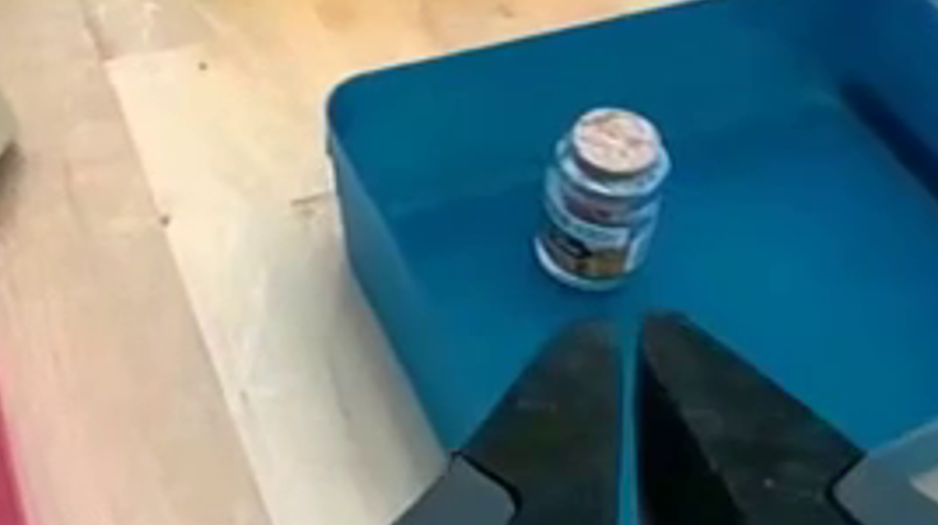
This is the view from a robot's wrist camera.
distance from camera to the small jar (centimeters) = 37.7
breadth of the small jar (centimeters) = 4.0
